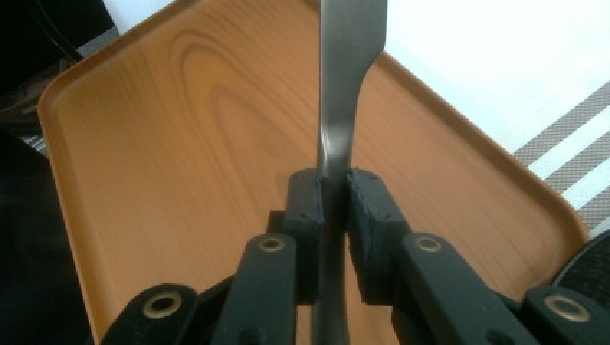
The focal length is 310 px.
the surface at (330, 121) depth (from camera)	7.9 cm
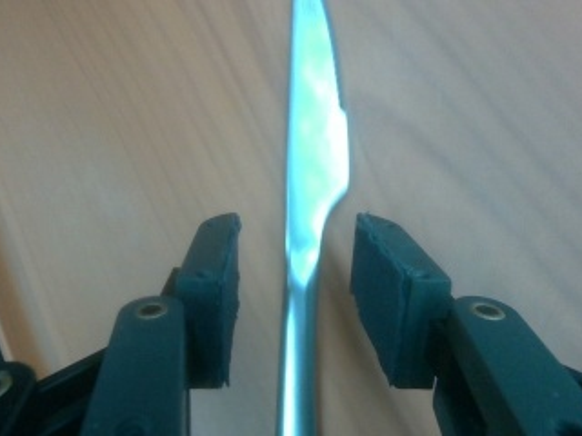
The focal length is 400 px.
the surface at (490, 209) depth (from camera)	13.2 cm
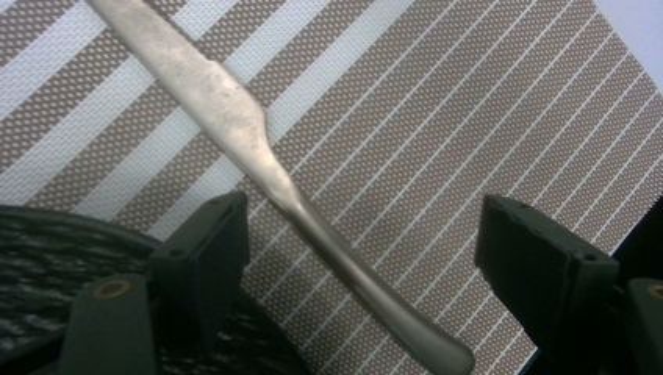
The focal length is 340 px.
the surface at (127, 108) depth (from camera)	11.8 cm
